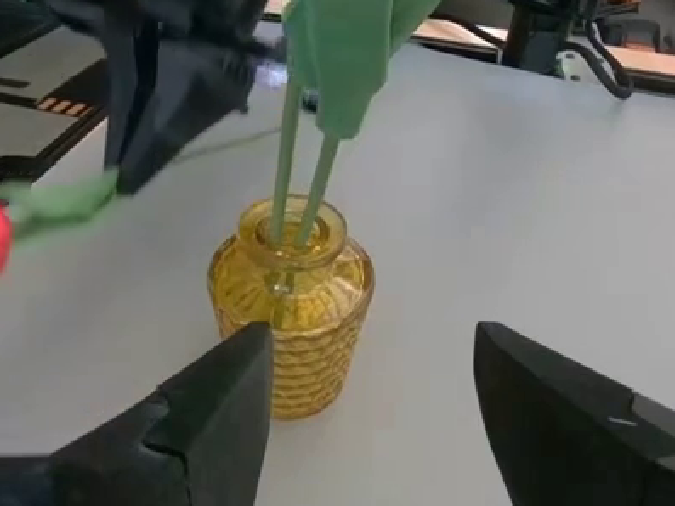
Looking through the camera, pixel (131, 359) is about 0.287 meters away.
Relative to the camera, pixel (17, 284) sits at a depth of 0.318 meters.
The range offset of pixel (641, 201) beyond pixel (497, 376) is 0.334 meters.
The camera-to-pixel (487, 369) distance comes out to 0.099 meters.
